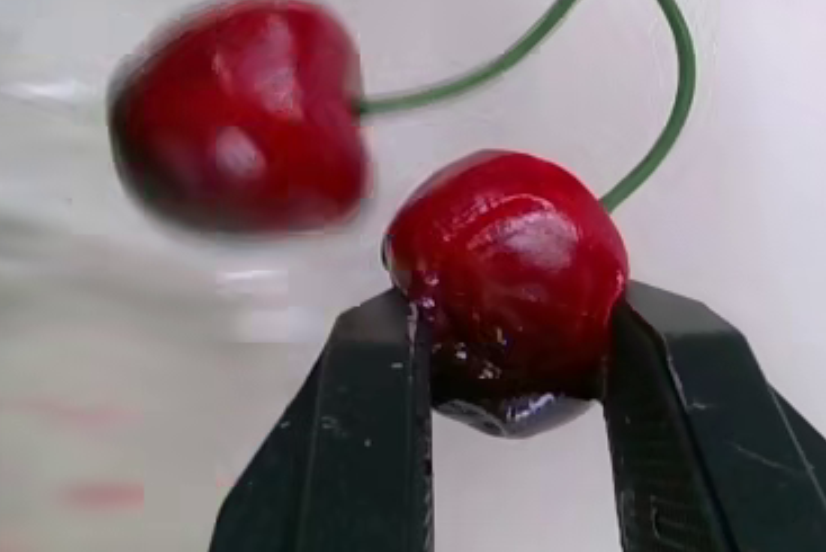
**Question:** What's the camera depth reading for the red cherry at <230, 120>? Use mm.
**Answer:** 89 mm

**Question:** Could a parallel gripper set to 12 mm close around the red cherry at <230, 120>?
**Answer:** nope

